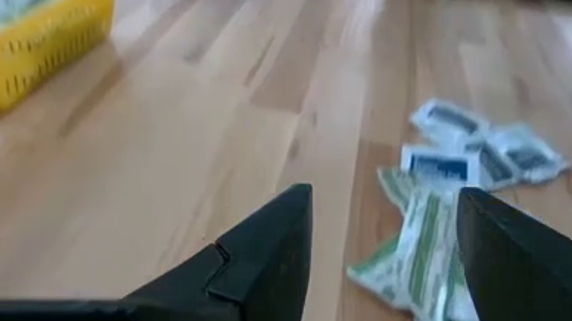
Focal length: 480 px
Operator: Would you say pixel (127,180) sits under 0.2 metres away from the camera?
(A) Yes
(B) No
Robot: B
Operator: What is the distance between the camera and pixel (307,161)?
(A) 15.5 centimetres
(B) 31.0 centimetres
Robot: B
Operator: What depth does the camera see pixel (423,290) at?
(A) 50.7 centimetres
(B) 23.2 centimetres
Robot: B
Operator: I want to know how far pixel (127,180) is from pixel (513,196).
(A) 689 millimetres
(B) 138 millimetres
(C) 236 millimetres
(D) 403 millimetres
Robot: C
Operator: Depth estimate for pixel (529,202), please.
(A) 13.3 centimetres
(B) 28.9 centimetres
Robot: B
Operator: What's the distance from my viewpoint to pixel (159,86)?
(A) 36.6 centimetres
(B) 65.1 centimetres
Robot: A
